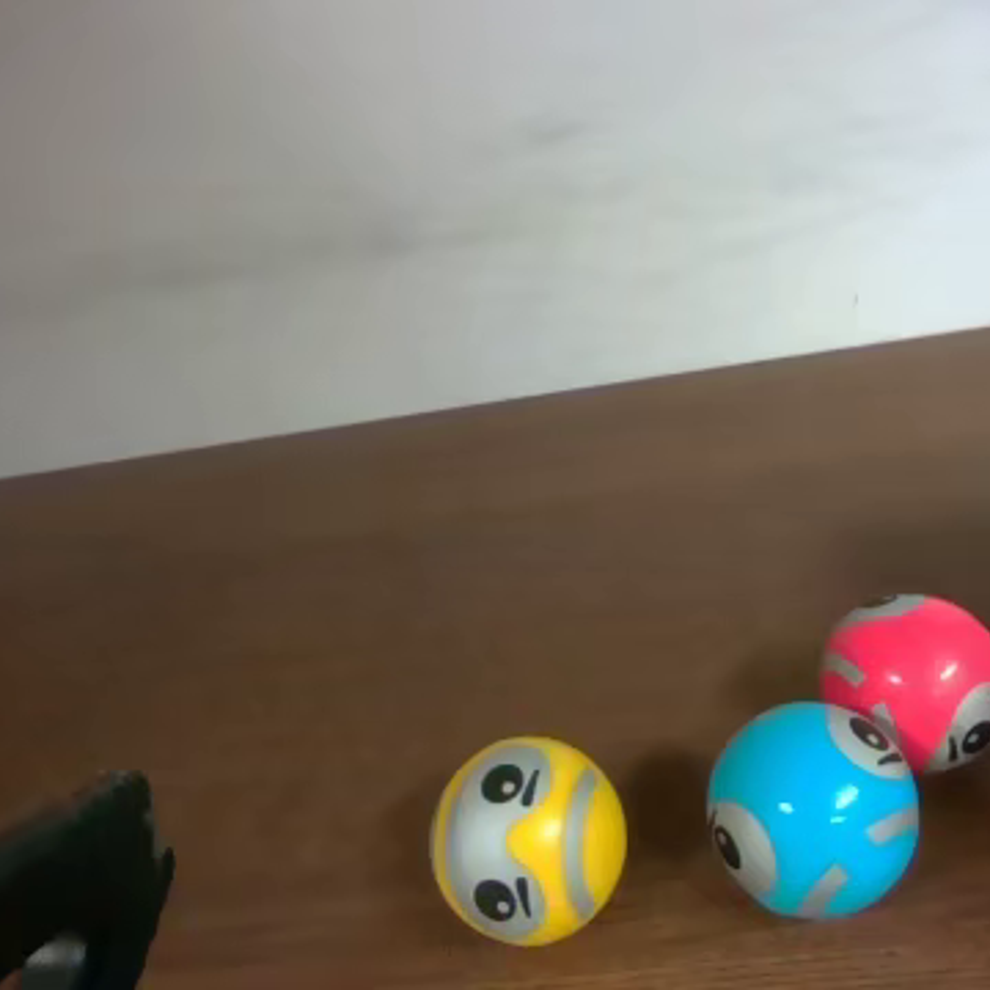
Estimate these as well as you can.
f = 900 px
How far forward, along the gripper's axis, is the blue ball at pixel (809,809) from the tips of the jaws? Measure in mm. approx. 102 millimetres
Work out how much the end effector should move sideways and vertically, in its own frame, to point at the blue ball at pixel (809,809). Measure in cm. right by 5.6 centimetres; down by 10.3 centimetres
